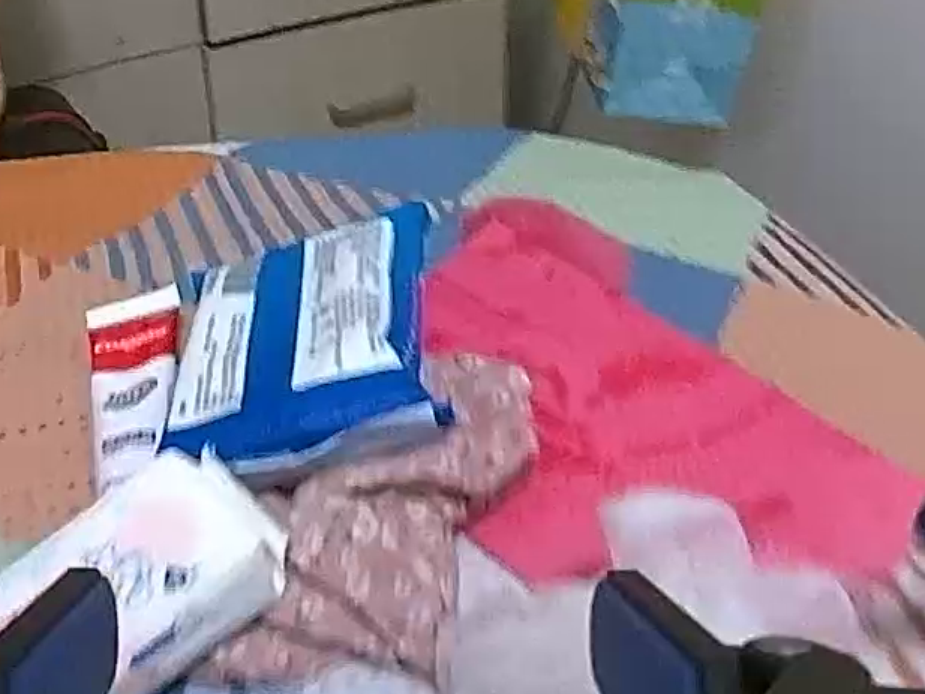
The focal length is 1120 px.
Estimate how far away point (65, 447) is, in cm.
34.5
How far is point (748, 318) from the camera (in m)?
0.39
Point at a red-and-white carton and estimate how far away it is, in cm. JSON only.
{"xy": [134, 381], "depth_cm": 35.2}
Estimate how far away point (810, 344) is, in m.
0.38
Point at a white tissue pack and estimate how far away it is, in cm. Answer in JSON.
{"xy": [153, 561], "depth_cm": 25.5}
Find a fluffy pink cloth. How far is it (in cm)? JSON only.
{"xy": [648, 411], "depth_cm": 30.7}
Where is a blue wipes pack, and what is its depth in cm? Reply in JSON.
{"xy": [318, 351], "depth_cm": 30.7}
